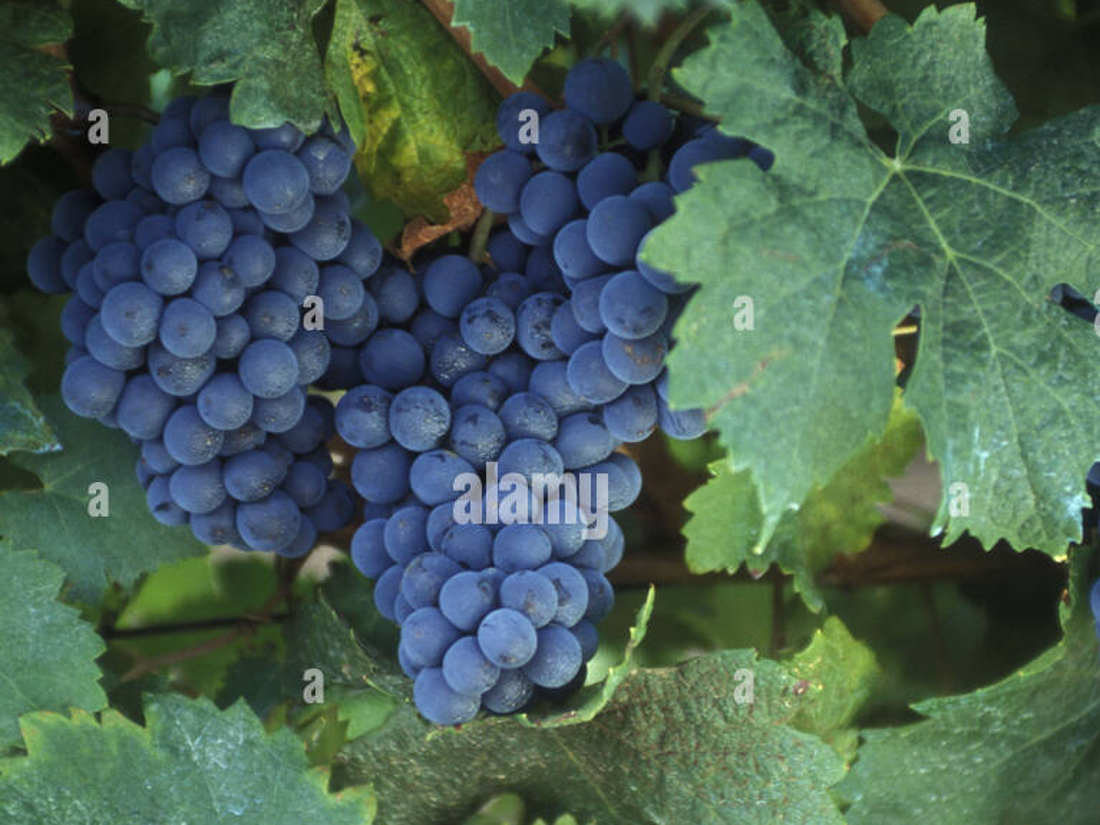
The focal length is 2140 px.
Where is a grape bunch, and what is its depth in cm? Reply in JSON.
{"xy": [522, 402], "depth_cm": 50.2}
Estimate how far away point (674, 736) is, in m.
0.542
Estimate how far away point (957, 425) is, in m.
0.473
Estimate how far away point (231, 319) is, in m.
0.502
